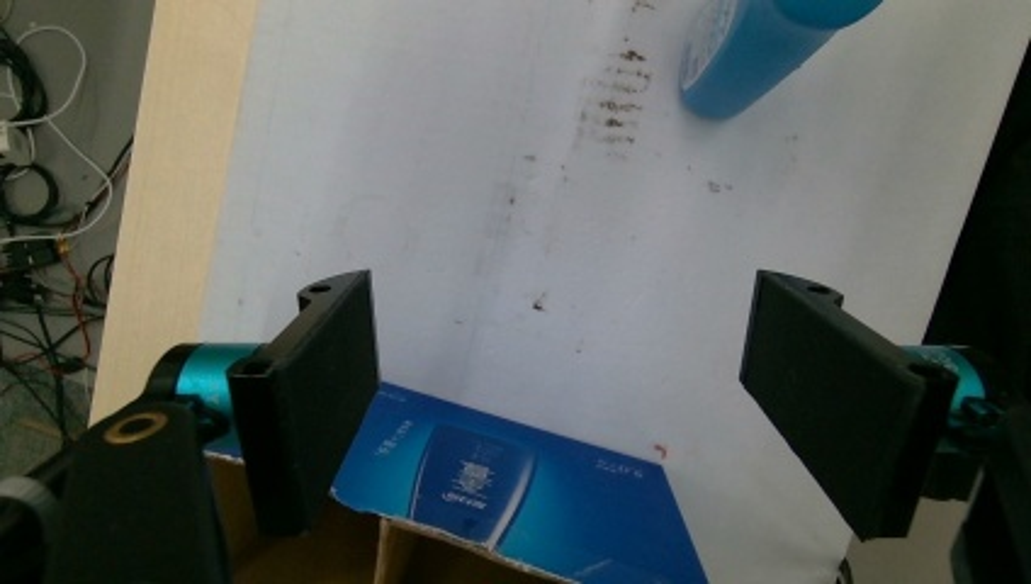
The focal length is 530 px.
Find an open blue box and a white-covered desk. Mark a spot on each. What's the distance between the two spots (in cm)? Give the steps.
Open blue box: pixel (511, 500), depth: about 27.1 cm
White-covered desk: pixel (402, 147), depth: about 37.1 cm
Gap across the image: about 22.3 cm
Depth gap = 37.1 - 27.1 = 10.0 cm
Distance = sqrt(gap across the image^2 + depth gap^2) = sqrt(22.3^2 + 10.0^2) = 24.4 cm
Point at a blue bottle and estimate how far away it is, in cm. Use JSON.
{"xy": [762, 57], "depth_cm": 23.9}
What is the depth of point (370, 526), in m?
0.378
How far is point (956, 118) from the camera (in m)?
0.338
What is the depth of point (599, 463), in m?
0.351
